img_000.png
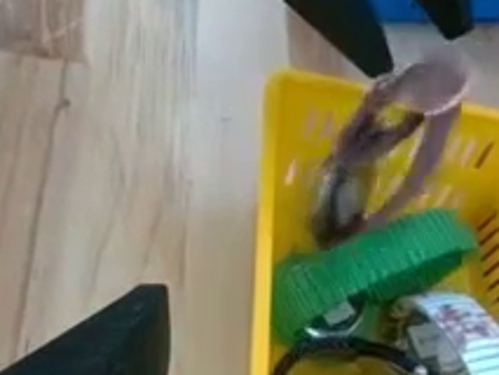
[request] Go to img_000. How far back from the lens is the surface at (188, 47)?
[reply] 34.9 centimeters
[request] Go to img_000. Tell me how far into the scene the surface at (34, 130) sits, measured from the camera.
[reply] 30.4 centimeters
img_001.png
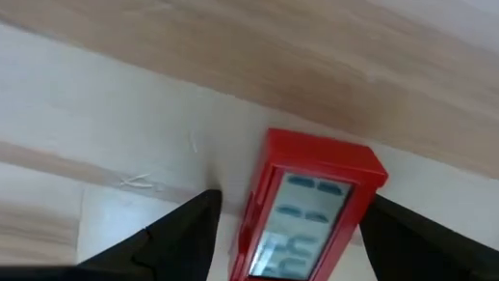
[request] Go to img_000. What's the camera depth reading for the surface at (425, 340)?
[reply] 25.3 centimeters
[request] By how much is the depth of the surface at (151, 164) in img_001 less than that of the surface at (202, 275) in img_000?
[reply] 18.7 centimeters
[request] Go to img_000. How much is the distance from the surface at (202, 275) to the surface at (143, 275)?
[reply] 2.1 centimeters
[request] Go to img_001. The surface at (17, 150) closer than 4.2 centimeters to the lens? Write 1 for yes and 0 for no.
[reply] 0
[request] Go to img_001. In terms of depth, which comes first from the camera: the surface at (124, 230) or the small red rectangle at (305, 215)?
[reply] the small red rectangle at (305, 215)
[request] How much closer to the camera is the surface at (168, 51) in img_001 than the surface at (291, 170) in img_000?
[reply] 21.9 centimeters
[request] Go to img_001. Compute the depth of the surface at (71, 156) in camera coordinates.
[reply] 9.4 centimeters
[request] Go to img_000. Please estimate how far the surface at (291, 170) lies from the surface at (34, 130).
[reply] 10.3 centimeters
